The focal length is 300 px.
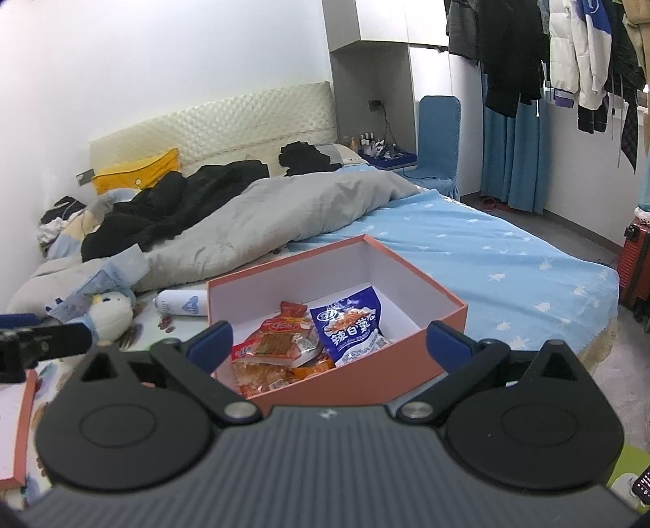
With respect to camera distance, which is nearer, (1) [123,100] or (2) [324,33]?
(1) [123,100]

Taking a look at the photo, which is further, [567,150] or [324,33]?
[324,33]

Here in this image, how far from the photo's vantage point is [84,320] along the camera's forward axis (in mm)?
492

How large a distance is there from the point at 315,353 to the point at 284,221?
438 millimetres

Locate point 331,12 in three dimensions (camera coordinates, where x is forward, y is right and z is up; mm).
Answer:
(1632, 13, 1685)

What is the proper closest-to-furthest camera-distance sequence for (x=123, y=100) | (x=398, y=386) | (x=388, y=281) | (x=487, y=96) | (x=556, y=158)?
1. (x=398, y=386)
2. (x=388, y=281)
3. (x=487, y=96)
4. (x=123, y=100)
5. (x=556, y=158)

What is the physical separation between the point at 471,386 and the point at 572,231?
250.0cm

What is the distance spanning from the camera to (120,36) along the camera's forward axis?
4.382 ft

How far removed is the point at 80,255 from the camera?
3.072ft

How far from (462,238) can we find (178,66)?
2.07 meters

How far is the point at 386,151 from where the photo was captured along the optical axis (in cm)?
210.0

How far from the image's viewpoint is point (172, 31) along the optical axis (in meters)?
1.48

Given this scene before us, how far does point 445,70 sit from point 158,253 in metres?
2.14

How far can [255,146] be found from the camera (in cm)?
196.6

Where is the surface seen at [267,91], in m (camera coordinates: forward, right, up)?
(1.863, -0.438, 1.121)

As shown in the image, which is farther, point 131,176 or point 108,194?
point 131,176

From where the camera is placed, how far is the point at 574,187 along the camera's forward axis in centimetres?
163.5

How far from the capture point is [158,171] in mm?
1671

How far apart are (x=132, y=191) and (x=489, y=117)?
8.574 feet

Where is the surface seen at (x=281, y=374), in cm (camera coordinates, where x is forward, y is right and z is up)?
(41.6, -7.2, -18.1)

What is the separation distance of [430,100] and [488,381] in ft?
6.61

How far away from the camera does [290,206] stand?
0.86 metres

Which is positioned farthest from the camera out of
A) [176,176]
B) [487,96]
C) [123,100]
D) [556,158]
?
[556,158]
